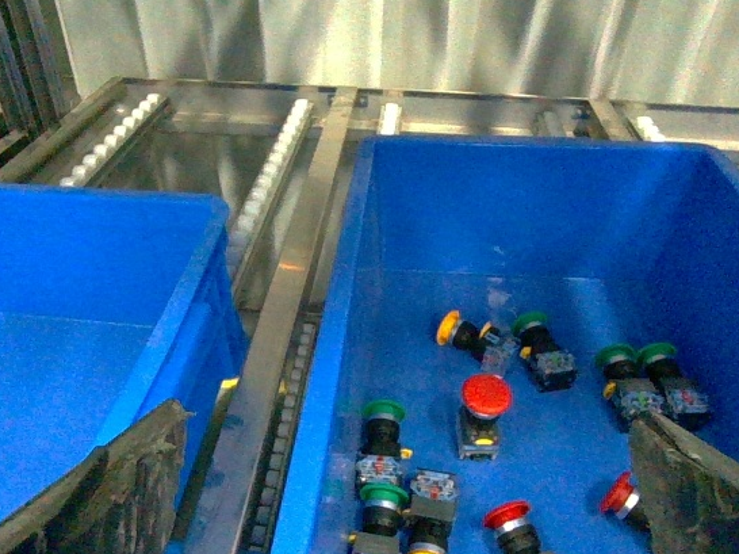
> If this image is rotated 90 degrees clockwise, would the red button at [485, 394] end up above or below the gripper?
below
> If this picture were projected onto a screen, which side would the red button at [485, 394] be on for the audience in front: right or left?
right
